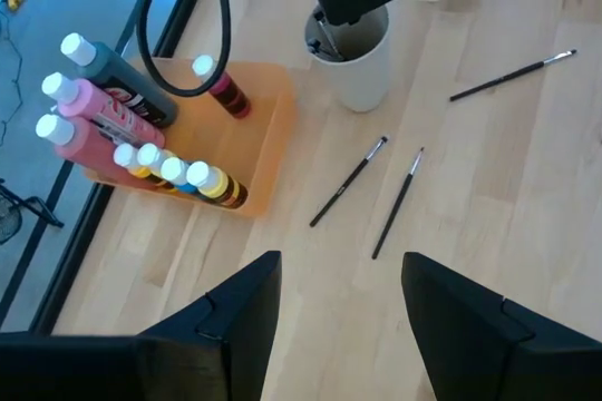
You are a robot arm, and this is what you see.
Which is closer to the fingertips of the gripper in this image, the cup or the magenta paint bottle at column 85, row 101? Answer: The cup.
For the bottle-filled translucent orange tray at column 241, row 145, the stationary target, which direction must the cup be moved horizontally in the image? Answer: Left.
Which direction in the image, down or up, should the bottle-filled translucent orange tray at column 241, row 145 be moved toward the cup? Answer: Up.
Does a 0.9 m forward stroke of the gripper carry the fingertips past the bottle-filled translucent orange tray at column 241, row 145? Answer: Yes.
